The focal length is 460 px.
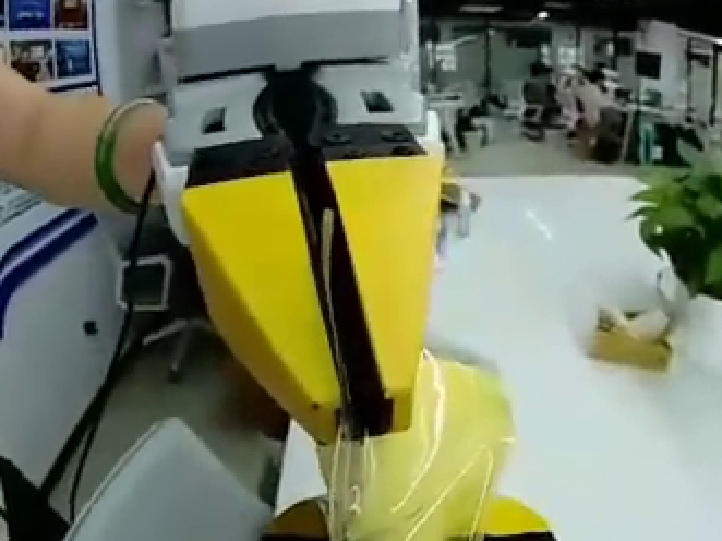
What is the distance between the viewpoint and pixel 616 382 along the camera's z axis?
595 mm

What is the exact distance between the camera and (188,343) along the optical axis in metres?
2.113

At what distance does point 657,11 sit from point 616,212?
5268 mm

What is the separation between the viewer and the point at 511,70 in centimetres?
544.1

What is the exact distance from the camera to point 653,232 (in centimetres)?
64.5

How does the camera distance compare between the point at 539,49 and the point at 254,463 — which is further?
the point at 539,49

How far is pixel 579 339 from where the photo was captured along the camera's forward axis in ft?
2.322

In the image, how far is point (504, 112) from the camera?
5.605m

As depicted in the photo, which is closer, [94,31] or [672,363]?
[672,363]

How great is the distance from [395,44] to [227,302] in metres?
0.114

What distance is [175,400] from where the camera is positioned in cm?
185.1

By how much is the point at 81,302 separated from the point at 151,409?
556 mm

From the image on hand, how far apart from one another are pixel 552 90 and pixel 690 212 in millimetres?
5653

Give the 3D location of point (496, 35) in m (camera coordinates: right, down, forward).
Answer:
(1.703, -3.115, 5.327)

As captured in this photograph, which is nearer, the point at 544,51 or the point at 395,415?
the point at 395,415

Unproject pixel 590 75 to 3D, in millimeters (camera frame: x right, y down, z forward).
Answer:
(2865, -2553, 5010)

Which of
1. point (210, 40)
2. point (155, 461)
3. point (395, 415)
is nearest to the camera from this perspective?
point (395, 415)

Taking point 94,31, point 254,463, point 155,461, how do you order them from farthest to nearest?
point 94,31
point 254,463
point 155,461

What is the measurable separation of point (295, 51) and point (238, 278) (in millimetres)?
99

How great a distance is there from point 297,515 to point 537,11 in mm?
6480

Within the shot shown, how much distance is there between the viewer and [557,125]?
17.423ft

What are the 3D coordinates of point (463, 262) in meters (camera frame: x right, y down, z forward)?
(0.233, -0.018, 1.033)

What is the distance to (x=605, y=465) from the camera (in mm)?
463
